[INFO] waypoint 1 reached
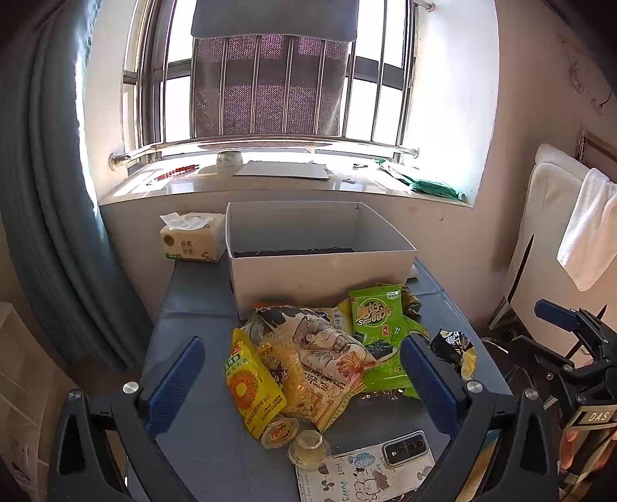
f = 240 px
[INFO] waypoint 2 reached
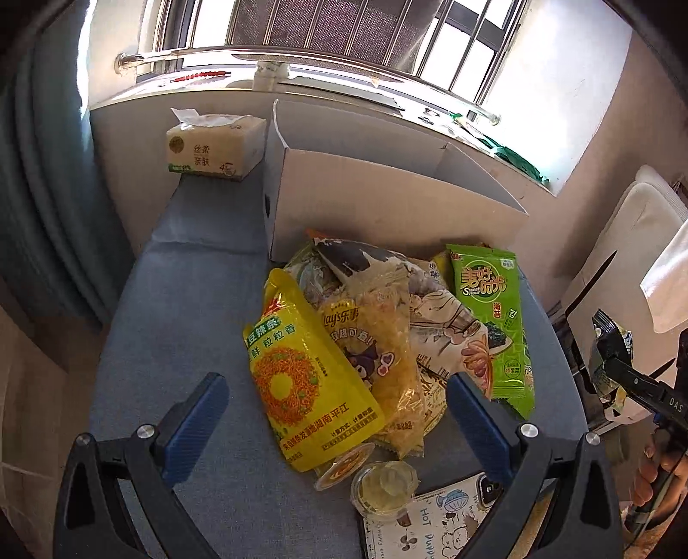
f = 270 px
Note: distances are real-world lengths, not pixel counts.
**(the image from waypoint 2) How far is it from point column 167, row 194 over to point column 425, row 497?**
63.0 cm

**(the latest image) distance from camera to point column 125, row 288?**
19.3 cm

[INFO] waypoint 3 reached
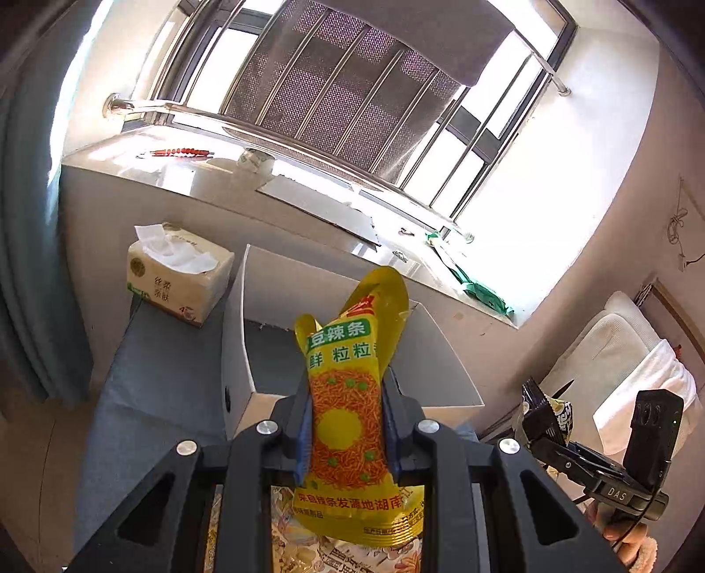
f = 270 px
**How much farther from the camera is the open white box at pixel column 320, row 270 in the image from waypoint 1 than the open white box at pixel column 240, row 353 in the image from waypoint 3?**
13.1 cm

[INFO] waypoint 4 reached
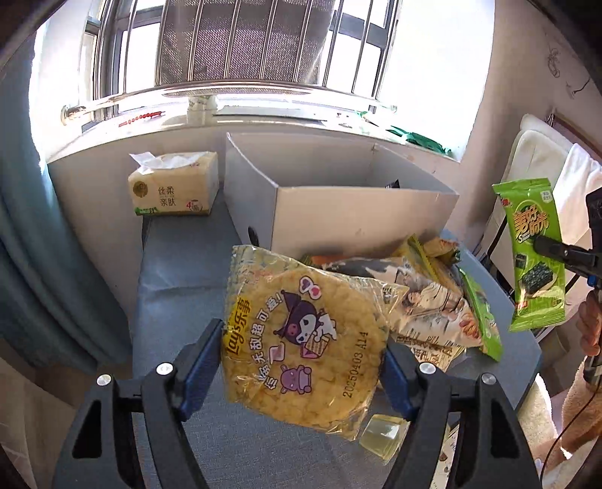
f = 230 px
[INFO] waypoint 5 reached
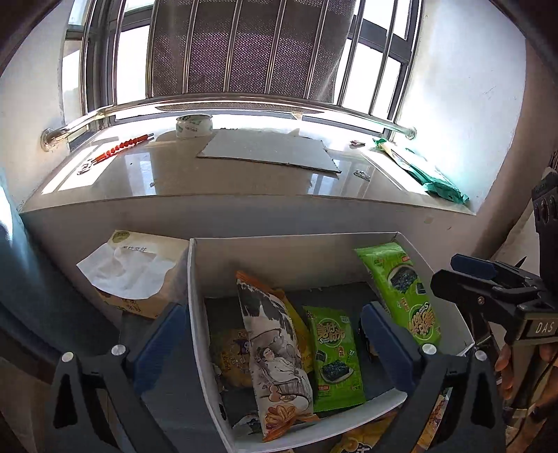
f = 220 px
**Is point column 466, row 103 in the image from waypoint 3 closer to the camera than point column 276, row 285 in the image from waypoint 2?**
Nope

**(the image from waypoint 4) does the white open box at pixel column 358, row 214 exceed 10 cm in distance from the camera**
Yep

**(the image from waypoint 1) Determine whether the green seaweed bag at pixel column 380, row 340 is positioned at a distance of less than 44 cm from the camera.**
Yep

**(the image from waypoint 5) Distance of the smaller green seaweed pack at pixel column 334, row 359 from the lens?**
23.4 cm

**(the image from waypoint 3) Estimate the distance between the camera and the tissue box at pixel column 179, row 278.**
27.9 cm

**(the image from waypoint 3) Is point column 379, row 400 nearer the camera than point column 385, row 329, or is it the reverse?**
Point column 379, row 400

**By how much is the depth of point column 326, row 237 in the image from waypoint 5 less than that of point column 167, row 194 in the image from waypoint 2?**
18.6 cm

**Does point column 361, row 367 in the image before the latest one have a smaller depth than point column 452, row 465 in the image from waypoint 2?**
Yep

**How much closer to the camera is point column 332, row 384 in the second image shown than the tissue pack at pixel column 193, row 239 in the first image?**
30.7 cm

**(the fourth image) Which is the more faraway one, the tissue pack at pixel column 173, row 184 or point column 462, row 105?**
Point column 462, row 105

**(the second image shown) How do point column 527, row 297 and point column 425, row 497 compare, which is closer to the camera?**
Point column 425, row 497

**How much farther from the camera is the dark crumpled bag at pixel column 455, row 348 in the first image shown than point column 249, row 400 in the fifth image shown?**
7.7 cm

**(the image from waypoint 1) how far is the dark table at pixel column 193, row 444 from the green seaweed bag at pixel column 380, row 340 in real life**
26.9 cm

